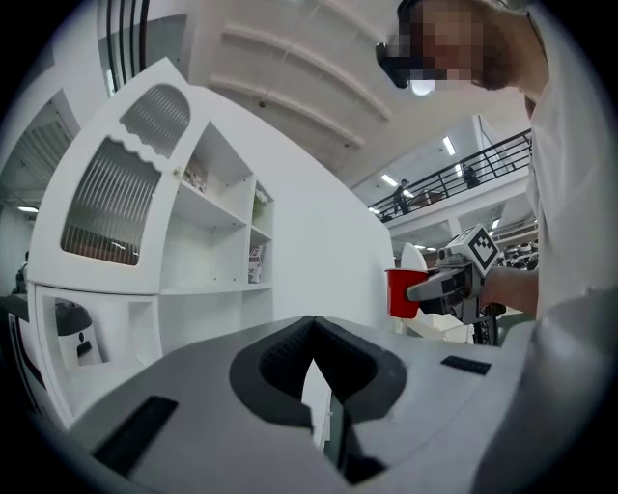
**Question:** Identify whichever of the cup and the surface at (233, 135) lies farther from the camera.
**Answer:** the surface at (233, 135)

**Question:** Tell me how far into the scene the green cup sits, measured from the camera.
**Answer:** No green cup in view, so I can't say.

